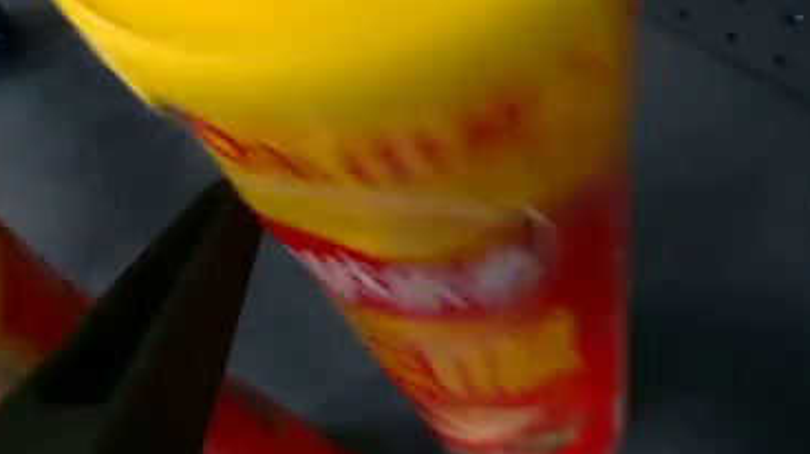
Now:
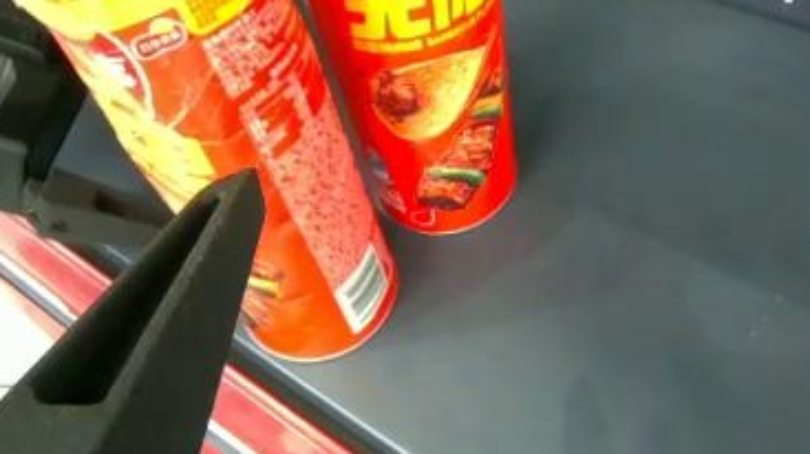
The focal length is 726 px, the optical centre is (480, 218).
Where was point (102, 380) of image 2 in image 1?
on the gripper
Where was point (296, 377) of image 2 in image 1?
out of view
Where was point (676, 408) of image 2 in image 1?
out of view
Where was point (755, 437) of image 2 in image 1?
out of view
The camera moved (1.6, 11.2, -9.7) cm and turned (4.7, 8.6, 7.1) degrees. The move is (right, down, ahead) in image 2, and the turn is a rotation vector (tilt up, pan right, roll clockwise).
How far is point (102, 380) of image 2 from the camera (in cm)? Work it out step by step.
In image 1: it moves with the camera, so can't triangulate
Depth by eye ~ 8.4 cm
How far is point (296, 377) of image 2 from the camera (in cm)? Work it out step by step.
In image 1: out of view, so can't triangulate
Depth by eye ~ 27.7 cm
